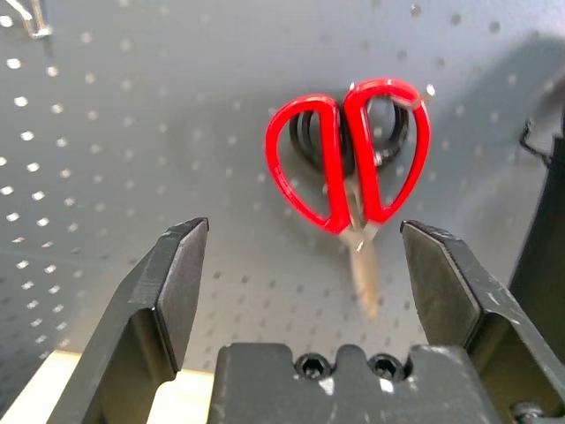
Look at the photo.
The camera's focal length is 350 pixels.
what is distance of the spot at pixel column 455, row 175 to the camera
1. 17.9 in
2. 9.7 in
2.
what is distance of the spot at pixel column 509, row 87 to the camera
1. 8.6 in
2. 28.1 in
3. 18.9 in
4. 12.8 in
1.
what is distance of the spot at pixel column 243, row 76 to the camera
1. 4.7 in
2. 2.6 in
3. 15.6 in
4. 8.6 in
4.
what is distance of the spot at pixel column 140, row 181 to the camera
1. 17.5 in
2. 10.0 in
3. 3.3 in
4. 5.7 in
2.
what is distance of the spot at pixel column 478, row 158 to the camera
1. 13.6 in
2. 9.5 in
2.
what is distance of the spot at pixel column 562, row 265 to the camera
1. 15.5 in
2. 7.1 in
2.
